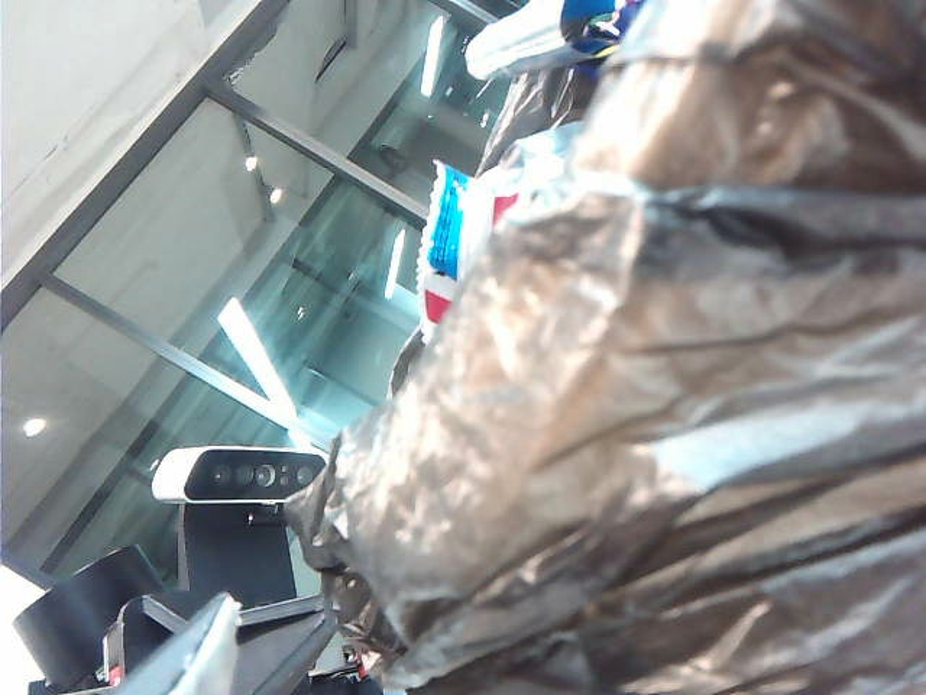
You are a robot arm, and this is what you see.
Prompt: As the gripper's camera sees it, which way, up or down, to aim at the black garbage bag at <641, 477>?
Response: up

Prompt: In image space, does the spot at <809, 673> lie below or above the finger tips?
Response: below

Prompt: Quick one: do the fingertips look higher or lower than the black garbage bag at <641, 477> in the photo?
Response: lower

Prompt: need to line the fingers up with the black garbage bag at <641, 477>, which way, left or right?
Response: right

